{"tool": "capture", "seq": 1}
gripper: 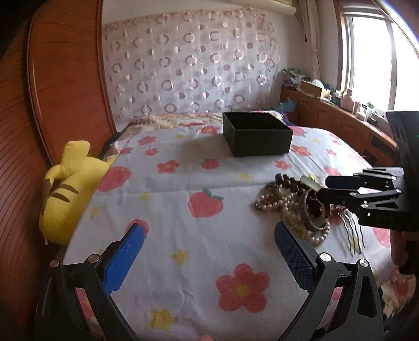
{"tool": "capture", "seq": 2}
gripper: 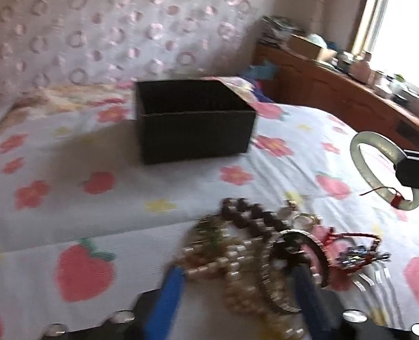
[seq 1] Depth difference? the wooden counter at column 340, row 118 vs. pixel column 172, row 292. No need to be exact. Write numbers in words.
Ninety-four centimetres
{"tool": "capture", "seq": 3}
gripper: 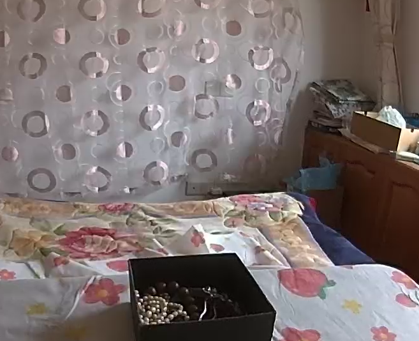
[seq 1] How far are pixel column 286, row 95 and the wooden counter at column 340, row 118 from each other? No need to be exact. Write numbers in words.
Ninety-nine centimetres
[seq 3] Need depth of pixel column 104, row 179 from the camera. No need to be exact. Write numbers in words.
Two hundred seventeen centimetres
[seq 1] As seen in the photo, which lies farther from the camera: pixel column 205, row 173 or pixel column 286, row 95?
Pixel column 286, row 95
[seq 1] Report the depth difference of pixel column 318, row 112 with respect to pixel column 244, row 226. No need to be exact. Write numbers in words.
One hundred seventeen centimetres
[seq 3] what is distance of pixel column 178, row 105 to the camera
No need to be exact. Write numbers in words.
Two hundred twenty centimetres
